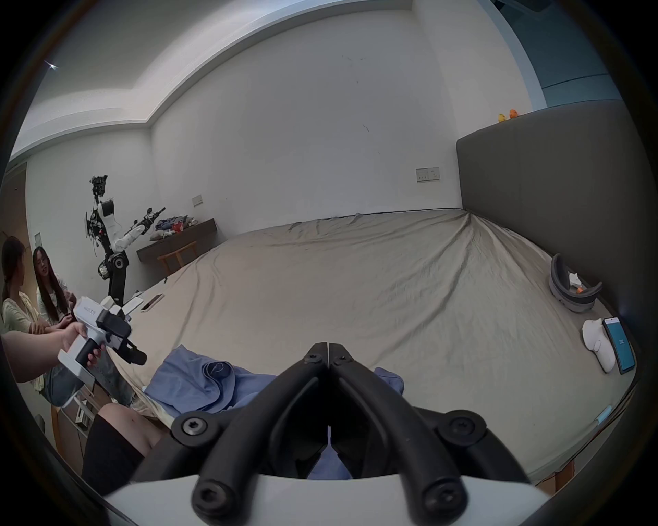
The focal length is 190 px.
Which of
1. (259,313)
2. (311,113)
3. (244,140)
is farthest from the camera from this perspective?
(244,140)

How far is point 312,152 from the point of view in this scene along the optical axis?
51.38 inches

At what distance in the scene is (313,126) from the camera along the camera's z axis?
1.212 m

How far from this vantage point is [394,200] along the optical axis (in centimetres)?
131.7

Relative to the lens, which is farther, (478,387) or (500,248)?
(500,248)

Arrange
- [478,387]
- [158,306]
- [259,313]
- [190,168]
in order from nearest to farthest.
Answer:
[478,387], [259,313], [158,306], [190,168]

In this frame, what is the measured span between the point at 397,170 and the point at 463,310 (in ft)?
3.877

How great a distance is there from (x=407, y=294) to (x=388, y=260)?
0.206 m

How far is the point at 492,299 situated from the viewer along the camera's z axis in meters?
0.327

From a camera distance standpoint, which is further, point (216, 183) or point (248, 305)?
point (216, 183)

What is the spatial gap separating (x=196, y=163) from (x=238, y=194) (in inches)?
26.58

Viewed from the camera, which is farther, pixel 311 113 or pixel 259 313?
pixel 311 113

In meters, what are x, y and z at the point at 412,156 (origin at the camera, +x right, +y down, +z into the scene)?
(0.584, -0.748, 1.148)

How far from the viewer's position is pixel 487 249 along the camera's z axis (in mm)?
532

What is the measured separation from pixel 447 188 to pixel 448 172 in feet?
0.382

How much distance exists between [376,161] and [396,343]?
50.30 inches

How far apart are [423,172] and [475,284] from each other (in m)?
1.089

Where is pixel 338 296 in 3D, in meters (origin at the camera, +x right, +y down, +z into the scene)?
(0.023, 0.085, 0.494)

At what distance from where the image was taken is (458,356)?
0.248 metres

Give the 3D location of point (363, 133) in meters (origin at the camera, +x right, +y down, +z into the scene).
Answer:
(0.240, -0.913, 1.163)

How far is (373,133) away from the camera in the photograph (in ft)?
3.754

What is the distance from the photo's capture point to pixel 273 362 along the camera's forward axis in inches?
12.85

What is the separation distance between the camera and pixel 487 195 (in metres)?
0.762
